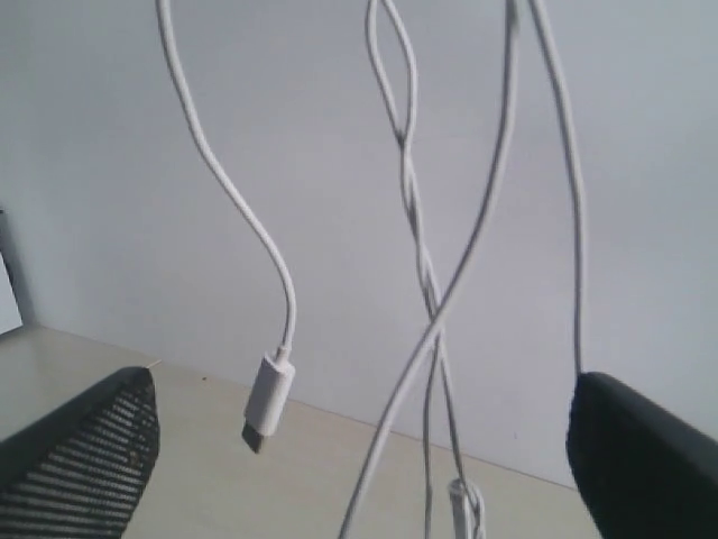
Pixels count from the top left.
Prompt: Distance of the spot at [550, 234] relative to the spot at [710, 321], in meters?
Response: 0.141 m.

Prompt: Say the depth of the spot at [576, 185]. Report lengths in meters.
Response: 0.469 m.

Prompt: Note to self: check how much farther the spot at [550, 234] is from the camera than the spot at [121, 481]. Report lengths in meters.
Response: 0.393 m.

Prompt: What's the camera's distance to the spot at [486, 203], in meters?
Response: 0.517 m.

